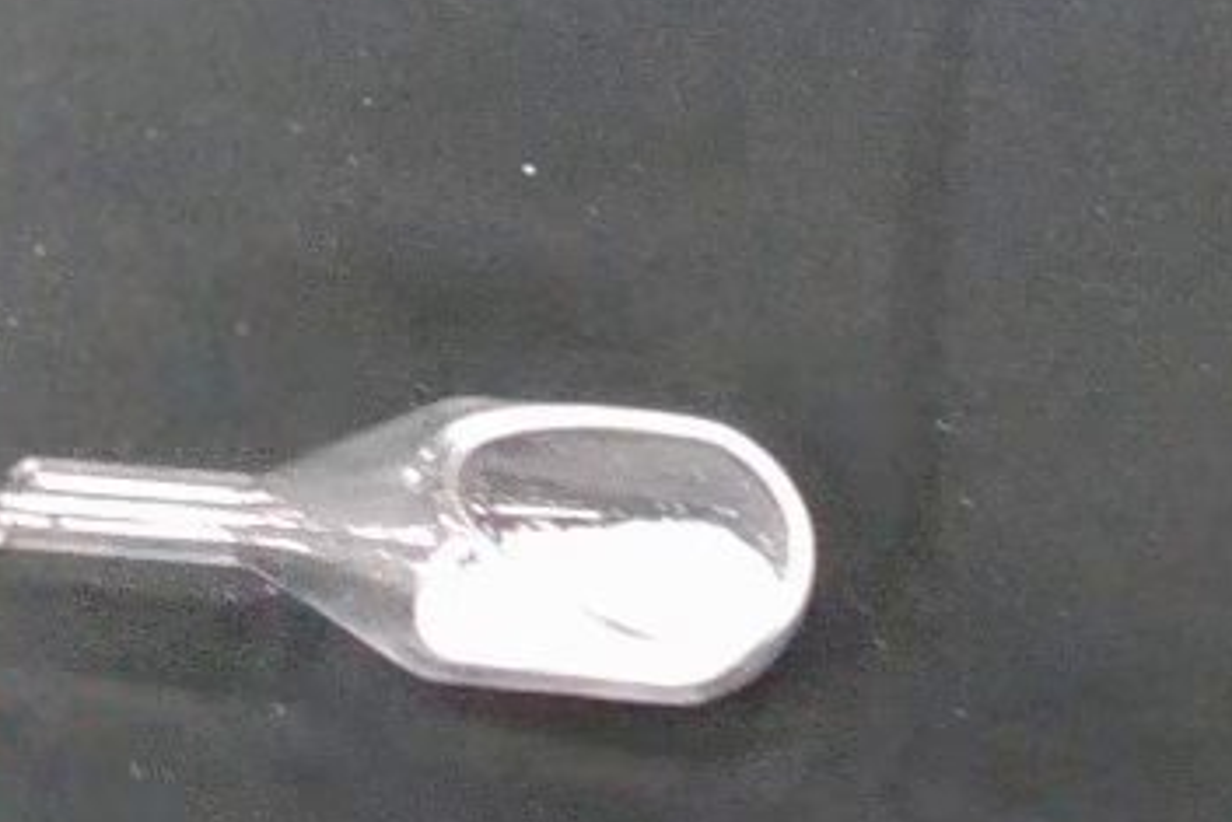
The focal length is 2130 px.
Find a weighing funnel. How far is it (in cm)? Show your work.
Location: (505, 557)
Edges: (387, 658), (412, 415)
Span in the image = sqrt((412 - 387)**2 + (658 - 415)**2) = 244 px
Actual span ~ 3.1 cm
Depth = focal length * actual span / span in the image = 2130 * 3.1 / 244 = 27.1 cm
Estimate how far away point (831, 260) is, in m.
0.315
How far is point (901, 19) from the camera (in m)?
0.346
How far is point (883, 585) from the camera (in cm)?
28.0
